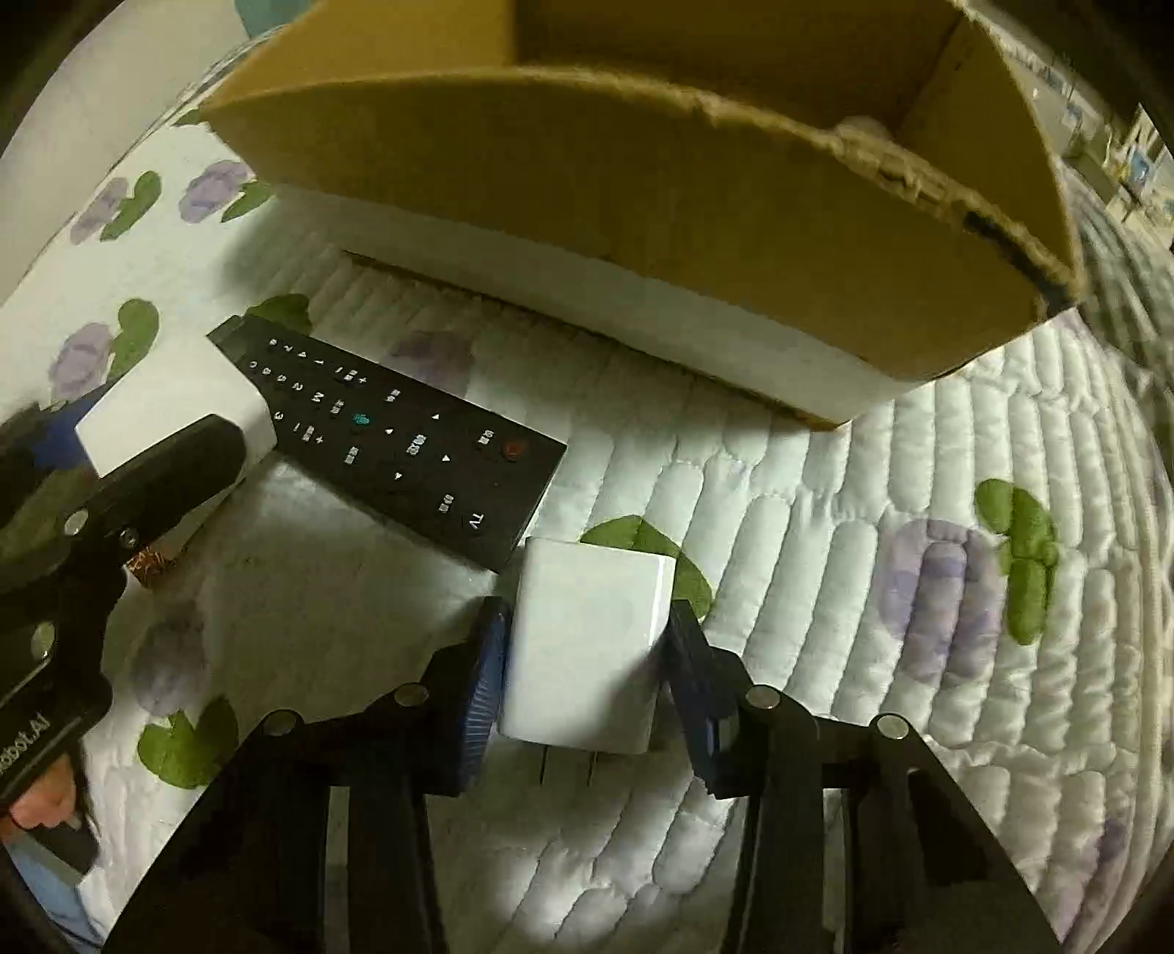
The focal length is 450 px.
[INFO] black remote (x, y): column 397, row 437
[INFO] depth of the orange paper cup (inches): Orange paper cup not found
